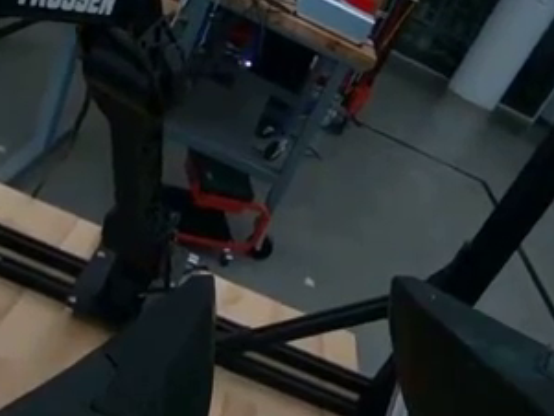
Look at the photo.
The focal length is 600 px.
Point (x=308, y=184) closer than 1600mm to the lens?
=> Nope
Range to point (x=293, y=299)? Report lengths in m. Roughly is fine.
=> About 2.59m
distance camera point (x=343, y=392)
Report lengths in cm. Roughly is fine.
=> About 83cm
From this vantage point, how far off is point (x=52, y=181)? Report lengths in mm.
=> About 2442mm
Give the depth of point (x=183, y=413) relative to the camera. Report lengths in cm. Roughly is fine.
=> About 8cm
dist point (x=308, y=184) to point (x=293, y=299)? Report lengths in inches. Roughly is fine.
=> About 48in
